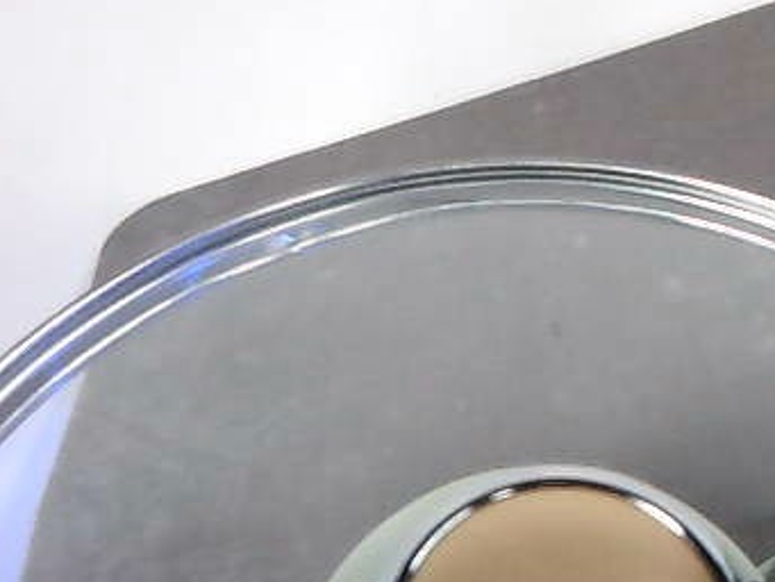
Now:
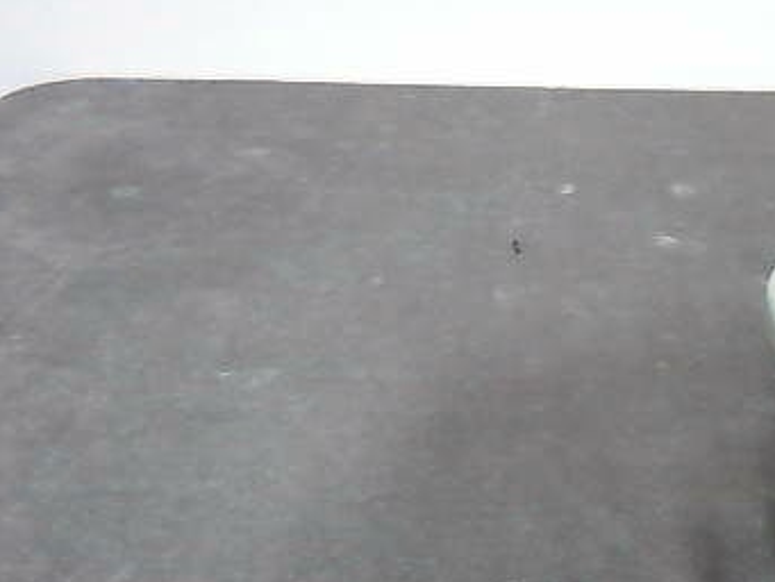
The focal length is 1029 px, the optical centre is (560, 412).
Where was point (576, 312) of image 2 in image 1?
[619, 396]
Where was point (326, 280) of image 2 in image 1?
[425, 416]
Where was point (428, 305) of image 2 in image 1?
[507, 423]
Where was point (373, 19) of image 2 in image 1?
[372, 90]
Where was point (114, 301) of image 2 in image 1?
[286, 485]
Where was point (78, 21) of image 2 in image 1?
[138, 174]
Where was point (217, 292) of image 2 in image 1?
[352, 454]
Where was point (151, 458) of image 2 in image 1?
out of view
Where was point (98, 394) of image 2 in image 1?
out of view
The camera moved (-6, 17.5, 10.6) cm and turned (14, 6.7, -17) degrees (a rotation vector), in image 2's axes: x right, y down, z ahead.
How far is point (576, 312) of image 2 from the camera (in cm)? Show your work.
Same point in image 1: (619, 396)
Lens distortion: small
With the camera's turn undone = (619, 396) rotated by (-14, -6.7, 17) degrees = (464, 649)
Shift in y = 649 - 312 = 337 px
Pixels from centre = 649 - 412 = 237 px
Depth = (focal length * move down - pixels from centre * move ahead) / shift = (1029 * 17.5 - 237 * 10.6) / 337 = (18007.5 - 2512.2) / 337 = 15495.3 / 337 = 46.0 cm
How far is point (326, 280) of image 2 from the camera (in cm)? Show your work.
Same point in image 1: (425, 416)
Lens distortion: small
With the camera's turn undone = (425, 416) rotated by (-14, -6.7, 17) degrees = (263, 611)
Shift in y = 611 - 280 = 331 px
Pixels from centre = 611 - 412 = 199 px
Depth = (focal length * move down - pixels from centre * move ahead) / shift = (1029 * 17.5 - 199 * 10.6) / 331 = (18007.5 - 2109.4) / 331 = 15898.1 / 331 = 48.0 cm
